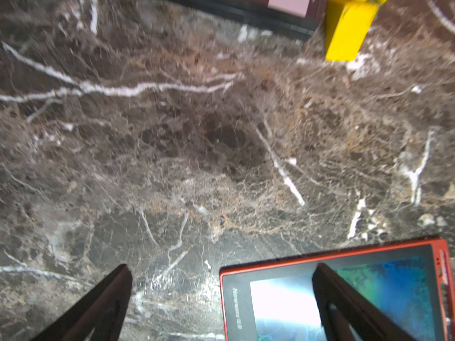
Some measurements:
(1) What lateral correction lines the TCP up with the small yellow block @ (346,32)? No need to be exact.
Solution: right 4 in
